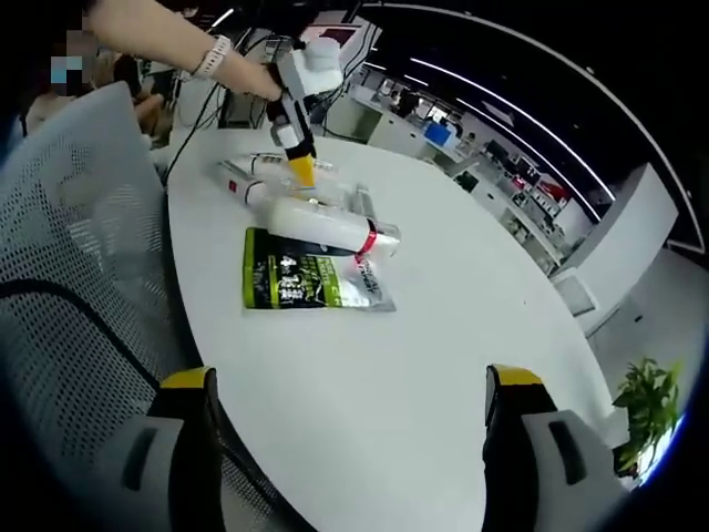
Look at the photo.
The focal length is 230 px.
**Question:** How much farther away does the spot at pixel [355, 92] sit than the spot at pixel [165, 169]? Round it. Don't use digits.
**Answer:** Two hundred sixty-five centimetres

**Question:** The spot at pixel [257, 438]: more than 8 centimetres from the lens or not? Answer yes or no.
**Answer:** Yes

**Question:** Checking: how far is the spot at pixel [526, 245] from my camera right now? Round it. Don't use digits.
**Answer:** Three hundred fifty-five centimetres

